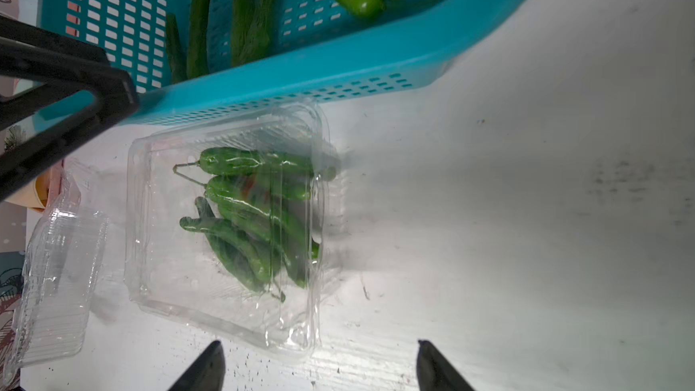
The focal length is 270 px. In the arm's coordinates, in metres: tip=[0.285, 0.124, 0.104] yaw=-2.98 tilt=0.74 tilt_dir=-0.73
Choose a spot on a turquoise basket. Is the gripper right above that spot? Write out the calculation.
Turquoise basket: at (312, 80)
Spot straight below the gripper: (392, 298)
Error right in the image ≈ -0.007 m
Error up in the image ≈ 0.098 m
Image right, in the arm's axes = (cos(yaw), sin(yaw)) = (cos(-2.98), sin(-2.98)) = (-0.987, -0.161)
Image up, in the arm's axes = (-sin(yaw), cos(yaw)) = (0.161, -0.987)
Move = error right × image right + error up × image up = -0.007 × (-0.987, -0.161) + 0.098 × (0.161, -0.987) = (0.023, -0.096) m
New position = tip + move = (0.285, 0.124) + (0.023, -0.096) = (0.308, 0.028) m
Length of the move = √(0.023² + (-0.096)²) = 0.099 m
Lined up (within 0.02 m)? 0.099 ≥ 0.02, so no
